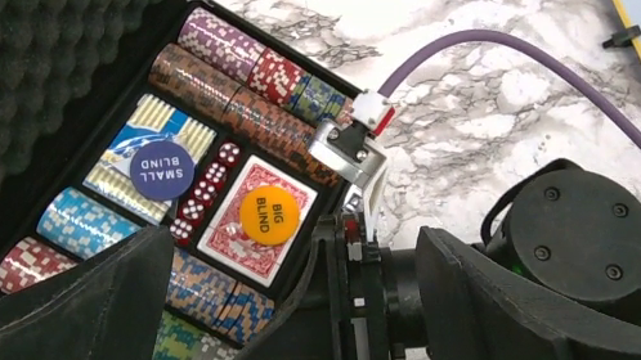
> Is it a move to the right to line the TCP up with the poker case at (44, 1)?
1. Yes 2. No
2. No
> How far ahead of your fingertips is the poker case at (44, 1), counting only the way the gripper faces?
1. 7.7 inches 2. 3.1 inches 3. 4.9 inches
1. 7.7 inches
